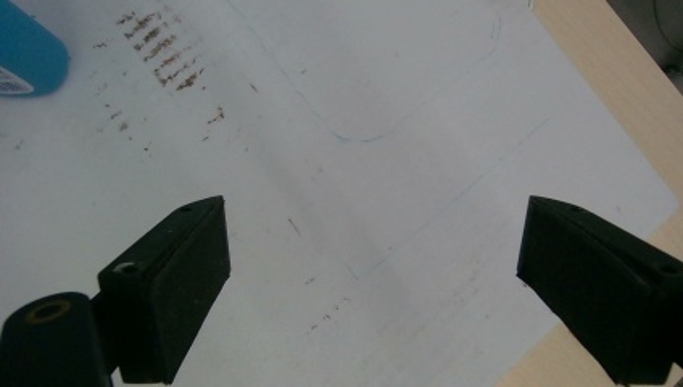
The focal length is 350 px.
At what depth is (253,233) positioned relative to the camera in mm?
247

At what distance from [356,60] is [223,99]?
0.105 metres

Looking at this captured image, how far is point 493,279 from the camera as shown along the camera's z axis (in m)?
0.263

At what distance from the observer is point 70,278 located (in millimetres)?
231

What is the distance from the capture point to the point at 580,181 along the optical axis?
11.03 inches

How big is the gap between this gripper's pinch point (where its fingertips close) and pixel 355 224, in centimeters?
14.4

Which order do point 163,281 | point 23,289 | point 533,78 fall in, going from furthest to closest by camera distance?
1. point 533,78
2. point 23,289
3. point 163,281

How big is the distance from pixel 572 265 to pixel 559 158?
9.54 inches

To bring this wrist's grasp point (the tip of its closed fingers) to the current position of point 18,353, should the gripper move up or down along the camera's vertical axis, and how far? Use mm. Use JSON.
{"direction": "down", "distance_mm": 17}

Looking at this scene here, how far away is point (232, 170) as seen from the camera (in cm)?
25.1

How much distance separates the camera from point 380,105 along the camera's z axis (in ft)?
0.882

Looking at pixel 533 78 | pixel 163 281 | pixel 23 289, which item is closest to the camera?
pixel 163 281

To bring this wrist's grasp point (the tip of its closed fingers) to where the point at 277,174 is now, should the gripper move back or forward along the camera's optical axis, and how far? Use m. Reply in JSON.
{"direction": "forward", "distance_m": 0.142}

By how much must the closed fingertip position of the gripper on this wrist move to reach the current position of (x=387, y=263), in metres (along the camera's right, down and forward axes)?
(0.025, 0.045, 0.143)

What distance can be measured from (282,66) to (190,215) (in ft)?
0.680

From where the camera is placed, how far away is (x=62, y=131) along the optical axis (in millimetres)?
241

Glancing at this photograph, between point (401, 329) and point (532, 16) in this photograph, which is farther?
point (532, 16)

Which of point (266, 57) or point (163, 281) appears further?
point (266, 57)

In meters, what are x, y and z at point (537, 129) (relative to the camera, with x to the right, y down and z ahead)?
(0.158, -0.051, 0.281)

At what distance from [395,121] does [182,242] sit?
0.721ft

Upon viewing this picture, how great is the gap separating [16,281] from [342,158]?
0.231 m

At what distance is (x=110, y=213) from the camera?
0.238 metres

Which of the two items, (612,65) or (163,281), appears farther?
(612,65)

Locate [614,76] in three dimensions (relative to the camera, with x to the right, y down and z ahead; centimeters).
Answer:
(23.8, -10.1, 30.2)

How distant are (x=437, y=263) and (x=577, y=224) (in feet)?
0.621

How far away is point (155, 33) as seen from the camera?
0.256m

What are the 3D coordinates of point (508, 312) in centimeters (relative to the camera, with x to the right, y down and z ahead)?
(12.5, 8.9, 26.1)
